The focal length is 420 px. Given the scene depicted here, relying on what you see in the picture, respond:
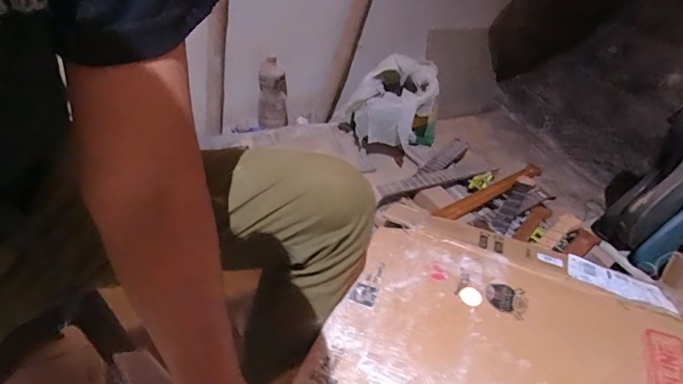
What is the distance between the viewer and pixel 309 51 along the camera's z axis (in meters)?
1.425

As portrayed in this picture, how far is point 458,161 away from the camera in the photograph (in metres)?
1.508

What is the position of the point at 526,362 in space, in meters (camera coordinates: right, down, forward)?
(0.242, 0.222, 0.543)

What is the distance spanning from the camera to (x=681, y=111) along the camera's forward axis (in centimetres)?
128.1

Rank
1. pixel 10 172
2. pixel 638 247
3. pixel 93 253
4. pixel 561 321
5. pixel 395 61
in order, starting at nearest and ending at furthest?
pixel 10 172
pixel 93 253
pixel 561 321
pixel 638 247
pixel 395 61

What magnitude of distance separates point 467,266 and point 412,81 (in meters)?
0.949

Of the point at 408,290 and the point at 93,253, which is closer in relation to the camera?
the point at 93,253

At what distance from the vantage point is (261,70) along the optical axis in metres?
1.441

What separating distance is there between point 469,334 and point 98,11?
546mm

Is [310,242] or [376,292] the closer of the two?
[310,242]

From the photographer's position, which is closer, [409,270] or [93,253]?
[93,253]

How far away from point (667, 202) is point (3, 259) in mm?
1482

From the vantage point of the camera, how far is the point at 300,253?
1.596 ft

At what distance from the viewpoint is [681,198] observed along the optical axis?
44.81 inches

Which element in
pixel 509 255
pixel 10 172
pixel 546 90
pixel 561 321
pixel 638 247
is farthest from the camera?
pixel 546 90

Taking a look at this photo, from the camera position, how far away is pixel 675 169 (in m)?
1.195

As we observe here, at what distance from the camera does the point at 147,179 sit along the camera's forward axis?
0.958ft

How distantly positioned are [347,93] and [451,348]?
1.234m

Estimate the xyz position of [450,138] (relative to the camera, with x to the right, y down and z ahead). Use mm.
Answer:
(441, -217, 1674)

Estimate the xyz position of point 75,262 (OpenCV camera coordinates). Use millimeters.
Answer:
(-278, 74, 434)

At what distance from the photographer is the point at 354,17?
1.465 meters

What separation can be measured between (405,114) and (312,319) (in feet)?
3.255
